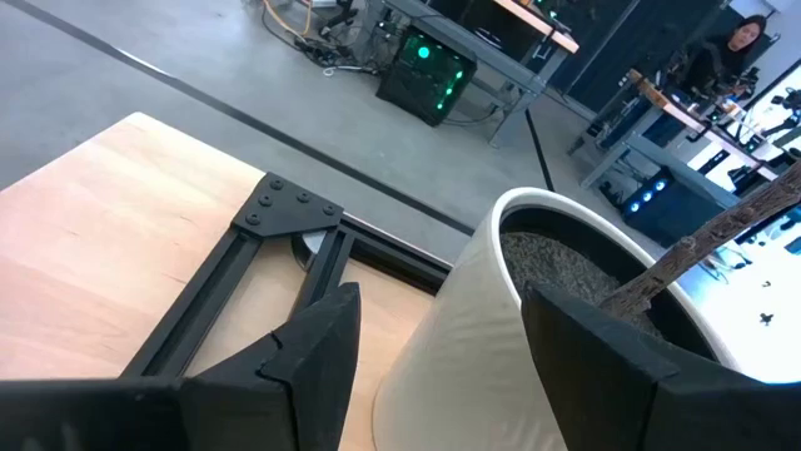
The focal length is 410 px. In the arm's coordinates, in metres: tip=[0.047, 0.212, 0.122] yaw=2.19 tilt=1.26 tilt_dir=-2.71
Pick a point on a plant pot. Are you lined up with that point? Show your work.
Plant pot: at (459, 400)
Spot straight below the gripper: below the image
Gap right in the image ≈ 0.039 m
Gap up in the image ≈ 0.003 m
Image right, in the arm's axes = (cos(yaw), sin(yaw)) = (cos(2.19), sin(2.19)) = (-0.580, 0.814)
Image up, in the arm's axes = (-sin(yaw), cos(yaw)) = (-0.814, -0.580)
Move = gap right × image right + gap up × image up = 0.039 × (-0.580, 0.814) + 0.003 × (-0.814, -0.580) = (-0.025, 0.030) m
New position = tip + move = (0.047, 0.212) + (-0.025, 0.030) = (0.022, 0.242) m
Length of the move = √((-0.025)² + 0.030²) = 0.039 m
Lined up (within 0.02 m)? 0.039 ≥ 0.02, so no
